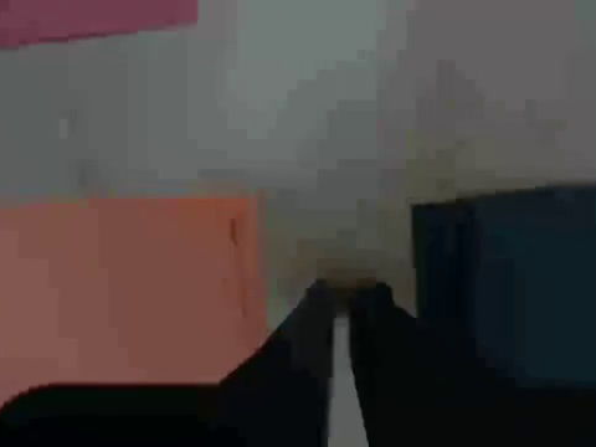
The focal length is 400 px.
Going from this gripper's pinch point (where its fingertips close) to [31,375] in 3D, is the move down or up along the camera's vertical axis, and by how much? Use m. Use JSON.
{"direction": "down", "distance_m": 0.030}

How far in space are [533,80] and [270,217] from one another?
0.07 metres

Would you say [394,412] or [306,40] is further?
[306,40]

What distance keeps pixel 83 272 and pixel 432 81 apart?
106 millimetres

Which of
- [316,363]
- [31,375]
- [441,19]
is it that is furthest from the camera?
[31,375]

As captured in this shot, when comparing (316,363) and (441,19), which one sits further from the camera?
(441,19)

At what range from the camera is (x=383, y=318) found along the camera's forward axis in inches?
3.07

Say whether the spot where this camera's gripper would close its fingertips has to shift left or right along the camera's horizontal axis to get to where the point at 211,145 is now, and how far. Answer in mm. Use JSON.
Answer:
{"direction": "left", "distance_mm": 32}

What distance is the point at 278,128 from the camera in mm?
96

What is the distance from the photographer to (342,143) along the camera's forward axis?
95 mm

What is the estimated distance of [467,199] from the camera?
0.312 feet

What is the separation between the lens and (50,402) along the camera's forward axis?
0.04 meters

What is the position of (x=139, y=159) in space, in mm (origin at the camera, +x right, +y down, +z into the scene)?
(-41, -17, 104)

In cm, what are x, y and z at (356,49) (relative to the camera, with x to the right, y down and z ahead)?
(1.3, -3.9, 9.0)

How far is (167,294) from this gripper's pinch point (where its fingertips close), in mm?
48

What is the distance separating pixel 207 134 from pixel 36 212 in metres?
0.06

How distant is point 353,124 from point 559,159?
47 mm

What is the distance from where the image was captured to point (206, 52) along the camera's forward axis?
95mm

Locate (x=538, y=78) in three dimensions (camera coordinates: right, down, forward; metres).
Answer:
(0.052, -0.031, 0.087)

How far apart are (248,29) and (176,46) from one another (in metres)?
0.02

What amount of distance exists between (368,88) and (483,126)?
27mm

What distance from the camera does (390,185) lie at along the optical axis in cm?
9.6

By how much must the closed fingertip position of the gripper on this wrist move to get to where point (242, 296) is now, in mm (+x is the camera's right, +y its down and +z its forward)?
(-26, 1, 2)

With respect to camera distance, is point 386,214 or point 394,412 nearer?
point 394,412

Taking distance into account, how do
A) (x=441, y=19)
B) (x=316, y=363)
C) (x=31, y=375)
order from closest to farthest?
1. (x=316, y=363)
2. (x=441, y=19)
3. (x=31, y=375)

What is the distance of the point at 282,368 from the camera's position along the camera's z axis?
0.06 meters

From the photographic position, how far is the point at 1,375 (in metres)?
0.13
